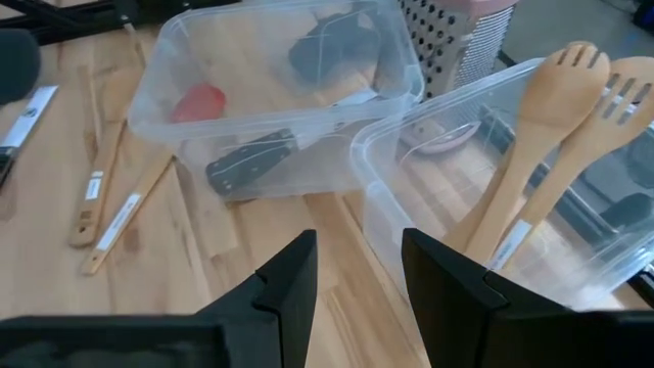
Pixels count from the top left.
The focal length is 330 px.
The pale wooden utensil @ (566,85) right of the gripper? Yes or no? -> Yes
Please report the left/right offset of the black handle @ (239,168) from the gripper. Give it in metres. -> Should be 0.109 metres left.
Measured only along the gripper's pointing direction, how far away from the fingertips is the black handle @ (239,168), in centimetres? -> It's 23.6 centimetres.
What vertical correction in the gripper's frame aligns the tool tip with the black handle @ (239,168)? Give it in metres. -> You'd move 0.051 metres down.
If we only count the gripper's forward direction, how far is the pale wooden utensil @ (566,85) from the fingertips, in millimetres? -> It's 216 millimetres.
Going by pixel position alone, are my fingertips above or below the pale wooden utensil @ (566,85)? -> In the shot, the fingertips are below the pale wooden utensil @ (566,85).
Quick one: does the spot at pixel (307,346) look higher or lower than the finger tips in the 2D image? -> In the 2D image, the spot at pixel (307,346) appears lower than the finger tips.
